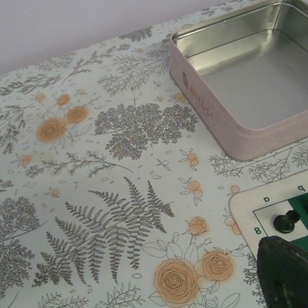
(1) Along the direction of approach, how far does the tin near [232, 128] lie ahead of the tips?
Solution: 195 mm
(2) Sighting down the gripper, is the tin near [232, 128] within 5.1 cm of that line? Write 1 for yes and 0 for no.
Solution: 0
